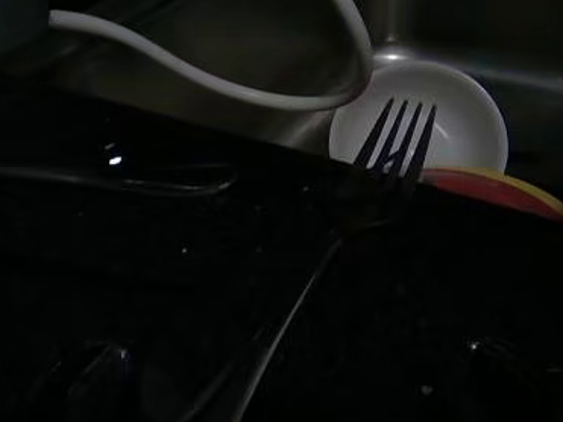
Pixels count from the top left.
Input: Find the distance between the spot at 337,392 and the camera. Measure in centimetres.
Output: 14.4 cm
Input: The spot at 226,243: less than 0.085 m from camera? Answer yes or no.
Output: No
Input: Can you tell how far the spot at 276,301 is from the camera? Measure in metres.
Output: 0.170 m
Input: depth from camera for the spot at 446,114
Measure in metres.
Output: 0.552 m
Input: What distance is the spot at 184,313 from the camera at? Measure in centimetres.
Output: 16.8 cm
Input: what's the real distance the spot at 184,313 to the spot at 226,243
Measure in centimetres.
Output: 3.2 cm
